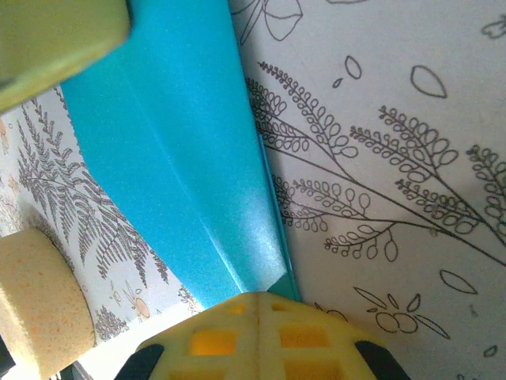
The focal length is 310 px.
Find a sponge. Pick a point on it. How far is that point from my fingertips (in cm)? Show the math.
Where the fingertips would meet: pixel (259, 307), depth ≈ 9.3 cm
Sponge: pixel (46, 326), depth ≈ 18.2 cm
Ahead = object depth - fingertip depth = 18.2 - 9.3 = 8.9 cm
Right of the fingertips ≈ -12.6 cm
Down from the fingertips ≈ 4.6 cm
Total distance = sqrt(ahead^2 + right^2 + down^2) = sqrt(8.9^2 + (-12.6)^2 + 4.6^2) = 16.1 cm
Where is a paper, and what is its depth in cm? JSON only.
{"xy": [378, 96], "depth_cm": 5.6}
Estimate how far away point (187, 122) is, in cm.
8.6
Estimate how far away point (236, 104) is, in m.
0.074
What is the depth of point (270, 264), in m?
0.083
